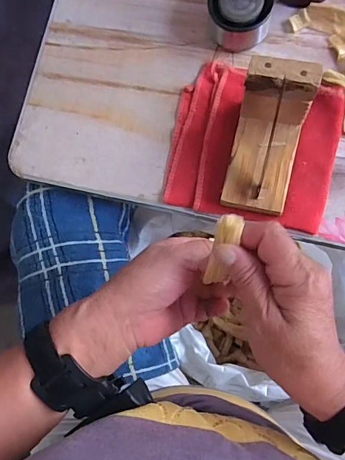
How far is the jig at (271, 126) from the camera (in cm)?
35.7
